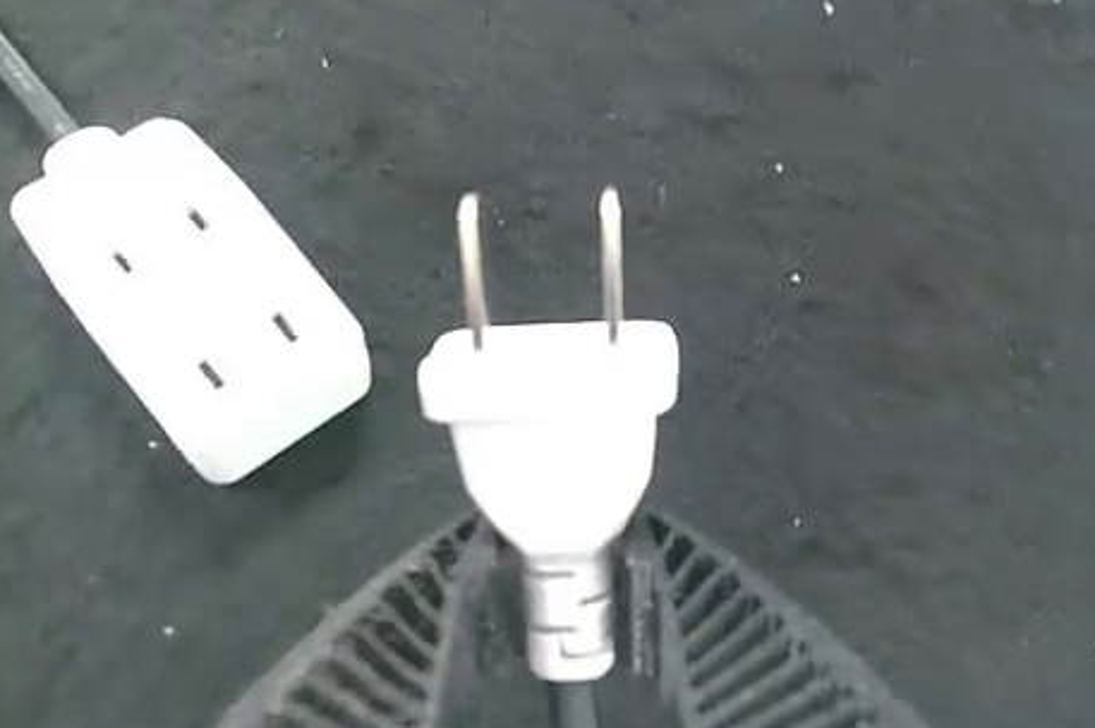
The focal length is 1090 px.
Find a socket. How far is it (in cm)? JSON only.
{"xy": [188, 293], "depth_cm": 15.2}
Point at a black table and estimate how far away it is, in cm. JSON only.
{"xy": [1045, 197], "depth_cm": 22.2}
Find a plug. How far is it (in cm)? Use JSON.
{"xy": [549, 413], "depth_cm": 10.9}
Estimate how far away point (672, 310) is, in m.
0.195
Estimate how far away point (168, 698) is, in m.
0.158
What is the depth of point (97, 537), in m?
0.163
